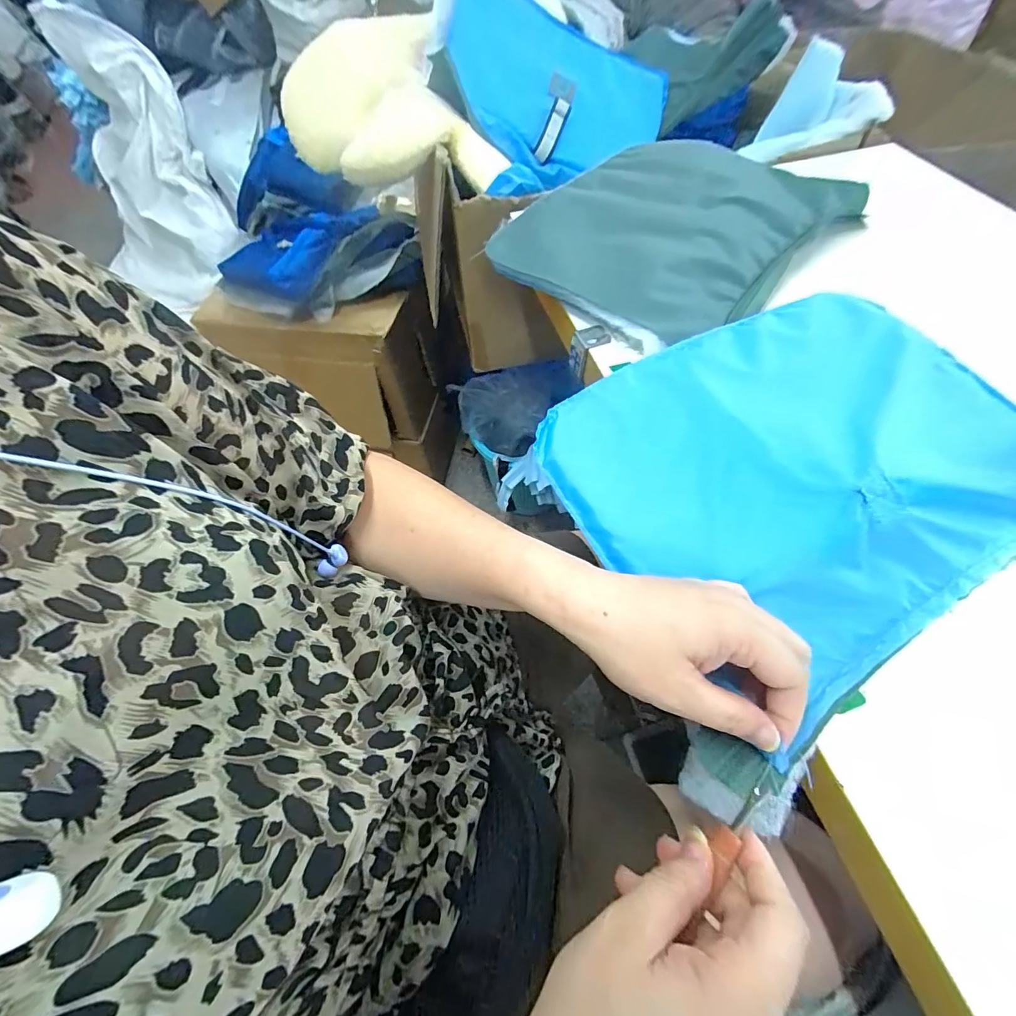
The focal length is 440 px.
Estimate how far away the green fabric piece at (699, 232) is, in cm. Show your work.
Edge pixels: (486, 253), (867, 188)
True size ≈ 39.6 cm
Size in pixels = √((867 − 486)² + (253 − 188)²) = 387 px
Depth = focal length × true size ÷ size in pixels = 440 × 39.6 ÷ 387 = 45.0 cm
